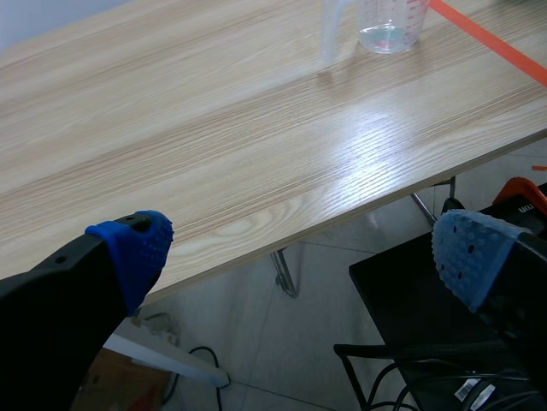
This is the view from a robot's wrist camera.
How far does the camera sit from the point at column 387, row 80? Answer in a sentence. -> The point at column 387, row 80 sits 39cm from the camera.
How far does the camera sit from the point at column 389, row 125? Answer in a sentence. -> The point at column 389, row 125 sits 35cm from the camera.
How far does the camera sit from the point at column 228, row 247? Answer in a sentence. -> The point at column 228, row 247 sits 31cm from the camera.
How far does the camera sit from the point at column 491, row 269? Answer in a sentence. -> The point at column 491, row 269 sits 9cm from the camera.
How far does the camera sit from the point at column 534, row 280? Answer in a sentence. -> The point at column 534, row 280 sits 8cm from the camera.
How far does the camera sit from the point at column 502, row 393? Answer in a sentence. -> The point at column 502, row 393 sits 38cm from the camera.
